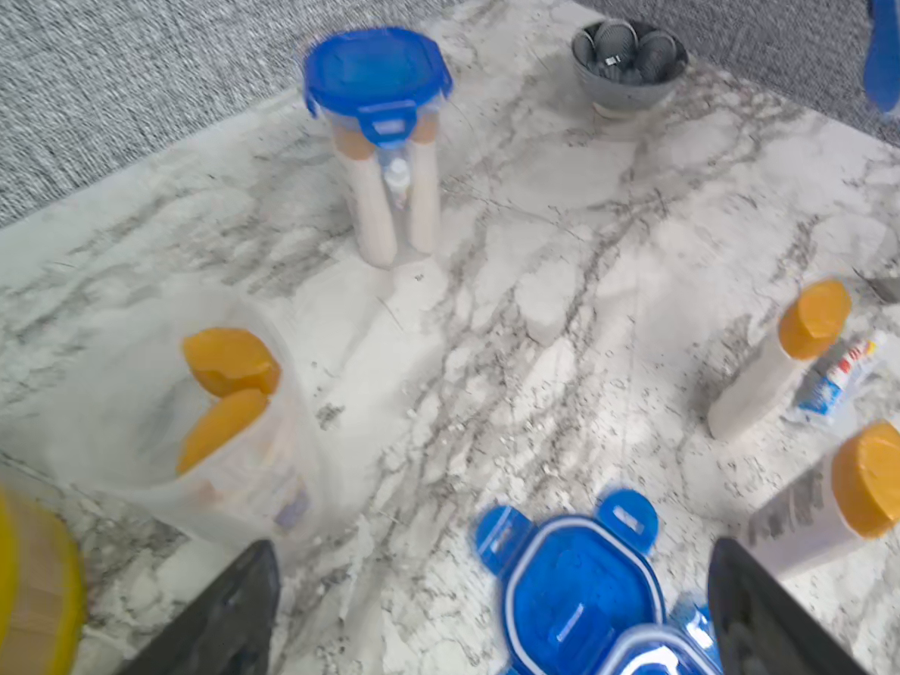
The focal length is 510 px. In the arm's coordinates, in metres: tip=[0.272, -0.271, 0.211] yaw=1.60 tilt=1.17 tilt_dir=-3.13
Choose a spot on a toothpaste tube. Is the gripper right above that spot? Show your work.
Toothpaste tube: pixel (816, 409)
Spot straight below the gripper: (461, 665)
Error right in the image ≈ 0.225 m
Error up in the image ≈ 0.124 m
Image right, in the arm's axes = (cos(yaw), sin(yaw)) = (cos(1.60), sin(1.60)) = (-0.029, 1.000)
Image up, in the arm's axes = (-sin(yaw), cos(yaw)) = (-1.000, -0.029)
Move = error right · image right + error up · image up = 0.225 · (-0.029, 1.000) + 0.124 · (-1.000, -0.029) = (-0.131, 0.221) m
Target = tip + move = (0.272, -0.271) + (-0.131, 0.221) = (0.141, -0.050) m
Length of the move = √((-0.131)² + 0.221²) = 0.257 m
Lined up (within 0.02 m)? 0.257 ≥ 0.02, so no
